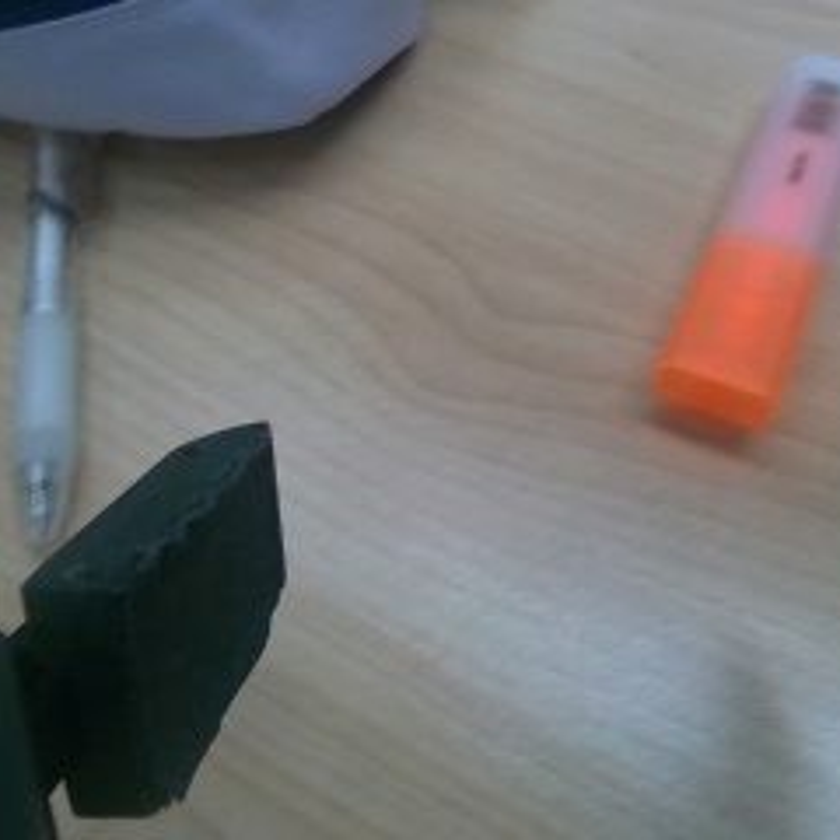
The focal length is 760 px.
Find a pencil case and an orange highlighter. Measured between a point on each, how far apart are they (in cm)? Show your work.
Pencil case: at (162, 68), depth ≈ 16.3 cm
Orange highlighter: at (740, 327), depth ≈ 14.8 cm
Gap across the image ≈ 13.3 cm
Depth gap = 16.3 - 14.8 = 1.5 cm
Distance = √(gap across the image² + depth gap²) = √(13.3² + 1.5²) = 13.4 cm
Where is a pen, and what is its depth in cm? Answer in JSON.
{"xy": [64, 169], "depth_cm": 19.3}
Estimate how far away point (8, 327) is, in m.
0.17
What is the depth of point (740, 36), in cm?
23.1
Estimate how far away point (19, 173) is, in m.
0.20
